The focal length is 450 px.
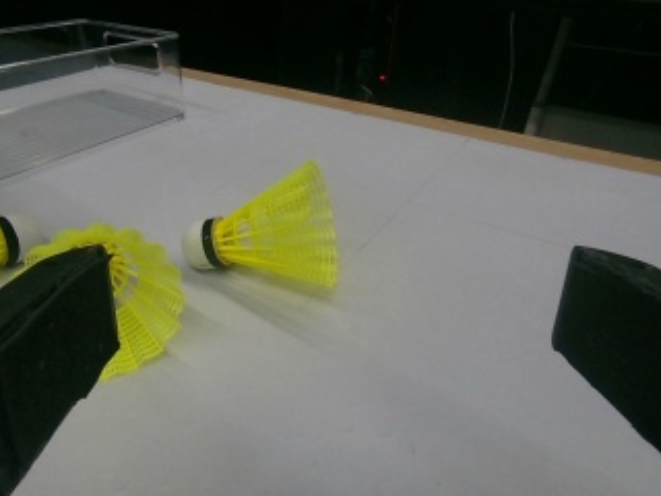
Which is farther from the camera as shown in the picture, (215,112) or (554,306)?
(215,112)

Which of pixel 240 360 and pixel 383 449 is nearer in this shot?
pixel 383 449

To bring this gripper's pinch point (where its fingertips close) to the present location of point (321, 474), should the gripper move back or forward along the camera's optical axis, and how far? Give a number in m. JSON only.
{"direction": "forward", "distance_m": 0.039}

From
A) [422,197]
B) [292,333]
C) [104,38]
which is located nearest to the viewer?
[292,333]

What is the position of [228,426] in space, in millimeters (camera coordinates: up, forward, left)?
(-67, 164, 38)

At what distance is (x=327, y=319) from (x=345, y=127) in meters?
0.266

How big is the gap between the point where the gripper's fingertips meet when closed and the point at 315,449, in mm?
79

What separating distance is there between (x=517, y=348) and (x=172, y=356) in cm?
15.3

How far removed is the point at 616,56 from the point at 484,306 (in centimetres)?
146.8

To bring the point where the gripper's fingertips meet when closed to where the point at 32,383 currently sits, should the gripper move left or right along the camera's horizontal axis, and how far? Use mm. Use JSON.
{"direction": "left", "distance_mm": 41}

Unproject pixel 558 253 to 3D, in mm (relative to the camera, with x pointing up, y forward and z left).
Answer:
(-3, 274, -134)

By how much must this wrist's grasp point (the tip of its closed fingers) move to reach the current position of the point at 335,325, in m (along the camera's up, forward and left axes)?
(-0.028, 0.099, -0.002)

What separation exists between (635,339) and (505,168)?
0.318m

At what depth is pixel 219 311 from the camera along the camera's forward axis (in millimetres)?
214

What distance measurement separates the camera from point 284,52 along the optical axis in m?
1.562

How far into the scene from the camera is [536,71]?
4.784 ft

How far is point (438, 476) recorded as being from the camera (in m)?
0.156

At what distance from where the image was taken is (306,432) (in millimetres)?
165

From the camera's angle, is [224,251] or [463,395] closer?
[463,395]

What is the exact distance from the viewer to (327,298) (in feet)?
0.744

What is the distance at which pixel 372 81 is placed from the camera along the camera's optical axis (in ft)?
6.126

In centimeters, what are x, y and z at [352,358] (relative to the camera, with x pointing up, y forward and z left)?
(-4.8, 19.6, -0.9)

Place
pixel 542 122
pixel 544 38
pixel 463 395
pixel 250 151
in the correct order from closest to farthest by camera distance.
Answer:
pixel 463 395
pixel 250 151
pixel 544 38
pixel 542 122

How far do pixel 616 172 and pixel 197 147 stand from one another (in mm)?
344

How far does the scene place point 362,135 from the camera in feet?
1.373

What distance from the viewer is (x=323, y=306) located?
22.2cm

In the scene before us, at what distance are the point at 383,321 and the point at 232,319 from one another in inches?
2.83
